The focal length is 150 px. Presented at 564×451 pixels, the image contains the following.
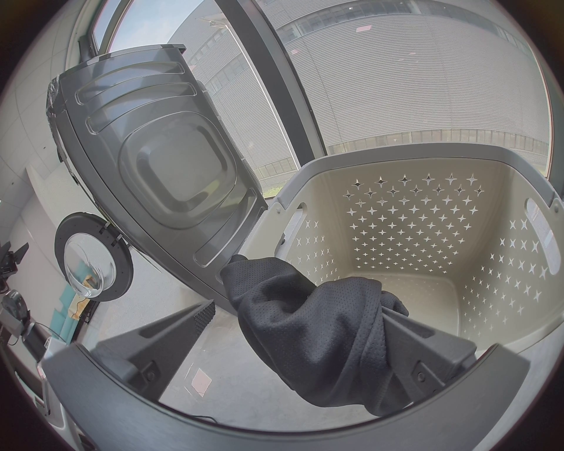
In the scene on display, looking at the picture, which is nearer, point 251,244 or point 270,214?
point 251,244

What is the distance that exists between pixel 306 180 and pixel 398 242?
0.240 metres

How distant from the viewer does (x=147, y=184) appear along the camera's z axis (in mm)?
236

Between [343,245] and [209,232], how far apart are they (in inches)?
12.90

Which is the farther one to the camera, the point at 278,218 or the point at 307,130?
the point at 307,130

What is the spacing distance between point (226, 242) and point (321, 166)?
1.017 ft

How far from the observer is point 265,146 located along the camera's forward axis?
685mm

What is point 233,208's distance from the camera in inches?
17.04

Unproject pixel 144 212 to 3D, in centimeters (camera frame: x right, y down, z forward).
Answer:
(-26.6, -2.4, 23.1)

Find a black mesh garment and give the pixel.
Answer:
(311, 330)

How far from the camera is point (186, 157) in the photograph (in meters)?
0.307

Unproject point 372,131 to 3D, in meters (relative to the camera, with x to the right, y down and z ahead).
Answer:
(0.337, -0.350, 0.460)

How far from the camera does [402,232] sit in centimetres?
25.8

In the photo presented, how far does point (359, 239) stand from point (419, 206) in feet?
0.481

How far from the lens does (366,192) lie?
244mm

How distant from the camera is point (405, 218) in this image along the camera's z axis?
23.7 cm

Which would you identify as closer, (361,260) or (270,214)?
(270,214)

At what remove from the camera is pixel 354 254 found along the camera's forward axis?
36.1 cm
